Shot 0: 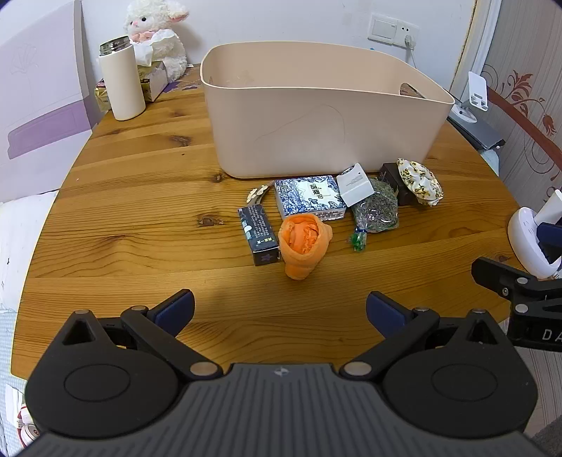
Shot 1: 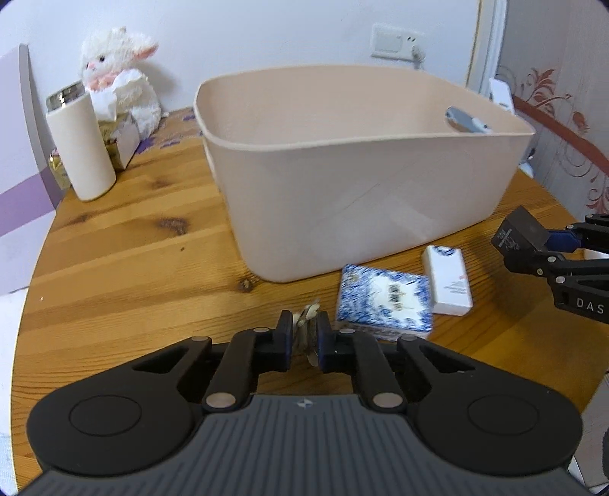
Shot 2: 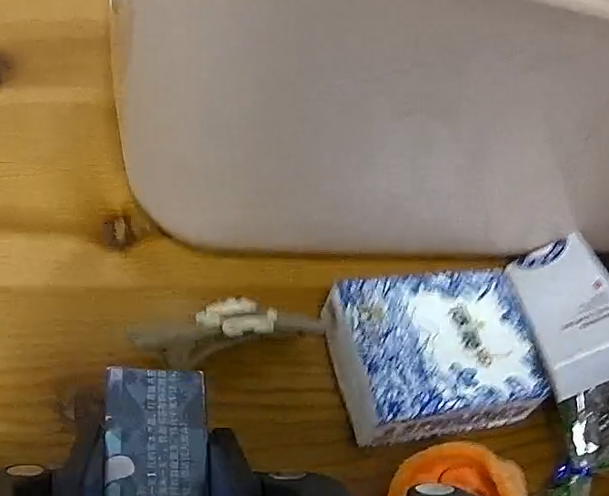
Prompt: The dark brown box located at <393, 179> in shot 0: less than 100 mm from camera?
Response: no

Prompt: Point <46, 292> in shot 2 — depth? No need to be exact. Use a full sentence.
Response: The distance between the lens and point <46, 292> in shot 2 is 195 mm.

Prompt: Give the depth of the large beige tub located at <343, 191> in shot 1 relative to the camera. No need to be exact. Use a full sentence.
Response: The distance between the lens and the large beige tub located at <343, 191> in shot 1 is 148 mm.

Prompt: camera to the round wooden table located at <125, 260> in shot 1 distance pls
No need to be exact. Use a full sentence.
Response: The distance from the camera to the round wooden table located at <125, 260> in shot 1 comes out to 226 mm.

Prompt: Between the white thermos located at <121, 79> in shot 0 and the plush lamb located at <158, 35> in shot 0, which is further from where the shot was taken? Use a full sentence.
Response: Depth comparison of the plush lamb located at <158, 35> in shot 0 and the white thermos located at <121, 79> in shot 0: the farther is the plush lamb.

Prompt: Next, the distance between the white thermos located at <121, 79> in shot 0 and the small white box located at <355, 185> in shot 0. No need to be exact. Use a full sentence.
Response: The real-world distance between the white thermos located at <121, 79> in shot 0 and the small white box located at <355, 185> in shot 0 is approximately 401 mm.

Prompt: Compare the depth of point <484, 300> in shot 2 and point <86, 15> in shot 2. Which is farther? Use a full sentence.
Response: As for point <484, 300> in shot 2 and point <86, 15> in shot 2, the farther away is point <86, 15> in shot 2.

